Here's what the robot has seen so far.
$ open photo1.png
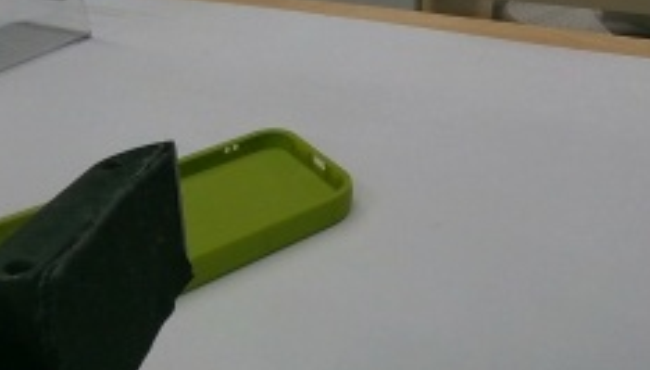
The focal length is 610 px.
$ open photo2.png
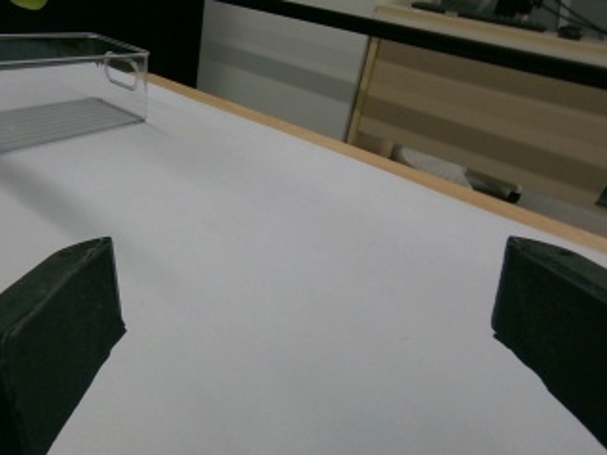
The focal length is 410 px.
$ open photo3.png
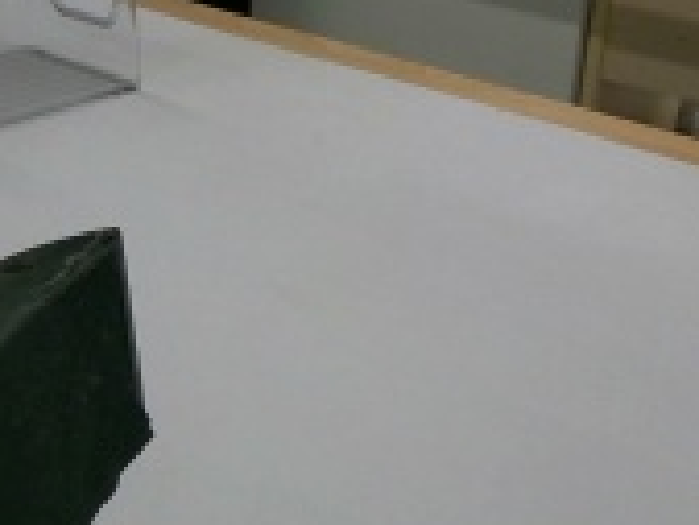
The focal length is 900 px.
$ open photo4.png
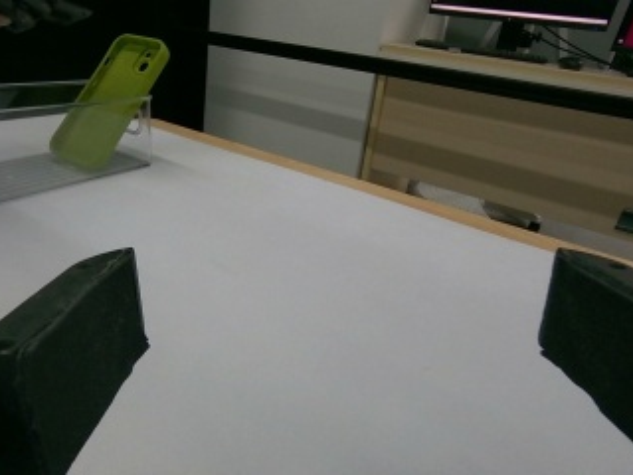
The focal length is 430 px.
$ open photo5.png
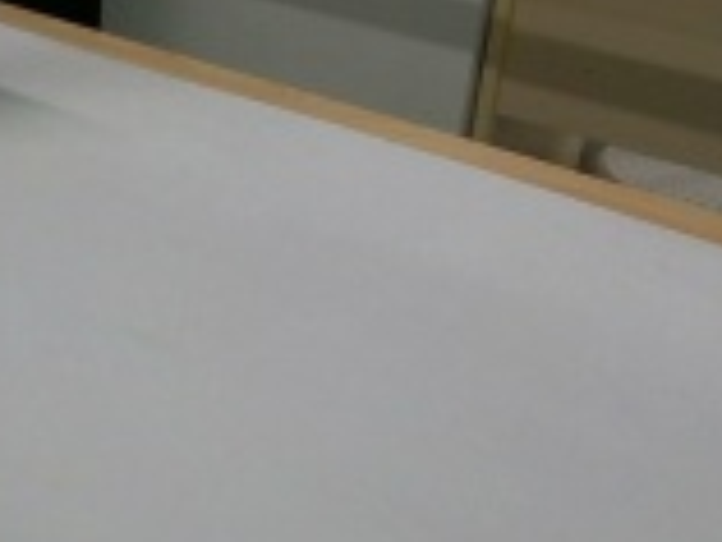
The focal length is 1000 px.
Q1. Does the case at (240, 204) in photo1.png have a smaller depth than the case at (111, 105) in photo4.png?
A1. Yep

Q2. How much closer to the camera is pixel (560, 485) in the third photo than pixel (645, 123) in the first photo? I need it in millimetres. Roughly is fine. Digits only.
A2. 75

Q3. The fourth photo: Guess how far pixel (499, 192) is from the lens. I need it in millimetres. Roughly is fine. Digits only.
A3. 1411

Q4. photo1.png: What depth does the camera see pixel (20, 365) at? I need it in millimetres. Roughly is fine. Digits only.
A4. 67

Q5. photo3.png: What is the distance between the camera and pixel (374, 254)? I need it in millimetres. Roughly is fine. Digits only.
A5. 338

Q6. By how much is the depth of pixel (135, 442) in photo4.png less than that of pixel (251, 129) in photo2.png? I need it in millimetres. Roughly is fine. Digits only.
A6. 310

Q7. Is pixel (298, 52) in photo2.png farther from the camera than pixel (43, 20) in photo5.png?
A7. Yep

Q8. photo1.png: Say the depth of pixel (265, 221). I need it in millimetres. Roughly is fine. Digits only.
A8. 266

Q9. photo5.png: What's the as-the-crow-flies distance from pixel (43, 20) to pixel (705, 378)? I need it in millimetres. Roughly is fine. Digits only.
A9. 481

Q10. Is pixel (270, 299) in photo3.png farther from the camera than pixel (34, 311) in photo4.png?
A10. Yep

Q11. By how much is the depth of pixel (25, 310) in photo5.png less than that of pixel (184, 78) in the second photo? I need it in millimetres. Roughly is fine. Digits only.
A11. 1222

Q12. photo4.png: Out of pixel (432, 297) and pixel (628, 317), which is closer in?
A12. pixel (628, 317)

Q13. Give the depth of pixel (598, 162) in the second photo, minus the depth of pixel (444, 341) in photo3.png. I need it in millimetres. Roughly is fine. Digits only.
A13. 943

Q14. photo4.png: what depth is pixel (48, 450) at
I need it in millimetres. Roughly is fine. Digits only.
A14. 60

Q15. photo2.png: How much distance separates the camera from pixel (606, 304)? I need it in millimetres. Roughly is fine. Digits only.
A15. 72

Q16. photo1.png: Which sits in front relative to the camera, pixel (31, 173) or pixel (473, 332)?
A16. pixel (473, 332)

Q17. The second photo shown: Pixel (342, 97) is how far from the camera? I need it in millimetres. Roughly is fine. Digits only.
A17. 1521

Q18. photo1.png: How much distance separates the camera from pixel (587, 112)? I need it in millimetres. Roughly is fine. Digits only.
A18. 324

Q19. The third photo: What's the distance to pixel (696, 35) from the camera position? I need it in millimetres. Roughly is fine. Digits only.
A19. 1402

